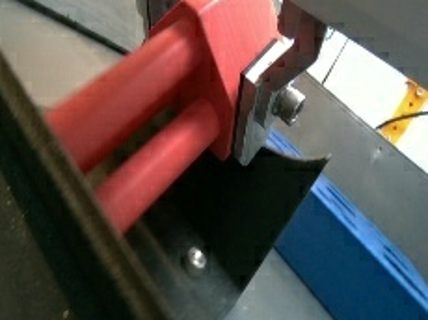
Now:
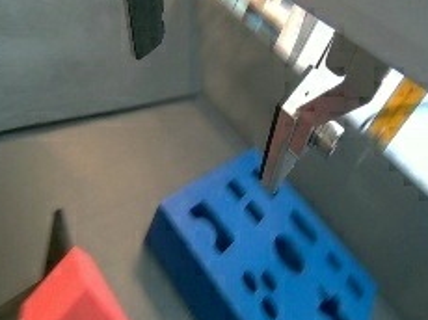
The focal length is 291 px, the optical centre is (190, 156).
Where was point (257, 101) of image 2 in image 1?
hidden
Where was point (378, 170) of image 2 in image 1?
[392, 166]
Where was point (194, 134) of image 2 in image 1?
hidden
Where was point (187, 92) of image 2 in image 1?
hidden
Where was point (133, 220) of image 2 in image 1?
hidden
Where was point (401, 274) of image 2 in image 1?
[422, 270]
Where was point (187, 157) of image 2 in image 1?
hidden
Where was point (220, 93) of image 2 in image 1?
hidden
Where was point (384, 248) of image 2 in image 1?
[403, 244]
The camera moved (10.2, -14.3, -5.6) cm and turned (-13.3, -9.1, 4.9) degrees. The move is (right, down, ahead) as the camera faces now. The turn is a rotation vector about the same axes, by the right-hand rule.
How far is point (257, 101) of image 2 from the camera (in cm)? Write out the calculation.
Same point in image 1: hidden, so can't triangulate
Depth by eye ≈ 56.6 cm
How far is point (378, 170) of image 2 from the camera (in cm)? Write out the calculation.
Same point in image 1: (392, 166)
Lens distortion: small
With the camera's turn undone = (392, 166) rotated by (13.3, 9.1, -4.9) degrees = (474, 71)
Disparity in y = 71 - 170 = -99 px
Pixels from centre = 71 - 156 = -85 px
Depth = (focal length · move down - pixels from centre · move ahead) / disparity = (291 · (-14.3) - (-85) · (-5.6)) / (-99) = (-4161.3 - 476) / (-99) = -4637.3 / (-99) = 46.8 cm
